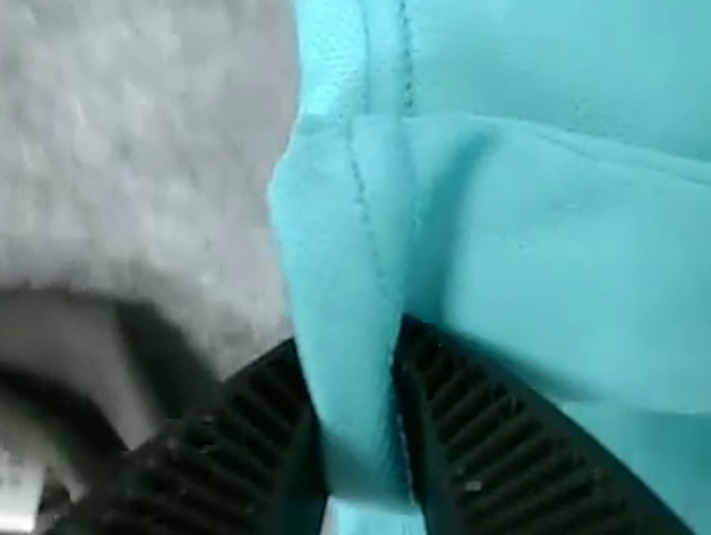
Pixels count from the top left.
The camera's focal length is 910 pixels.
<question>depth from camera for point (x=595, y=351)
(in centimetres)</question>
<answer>14.4cm</answer>
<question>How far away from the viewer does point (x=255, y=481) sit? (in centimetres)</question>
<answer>10.1cm</answer>
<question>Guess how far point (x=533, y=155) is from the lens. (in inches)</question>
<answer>5.3in</answer>
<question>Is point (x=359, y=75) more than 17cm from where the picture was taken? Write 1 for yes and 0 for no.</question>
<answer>0</answer>
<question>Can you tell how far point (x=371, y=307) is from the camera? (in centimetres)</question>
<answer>13.0cm</answer>
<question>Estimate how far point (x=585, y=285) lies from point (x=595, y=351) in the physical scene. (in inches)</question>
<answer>0.4in</answer>
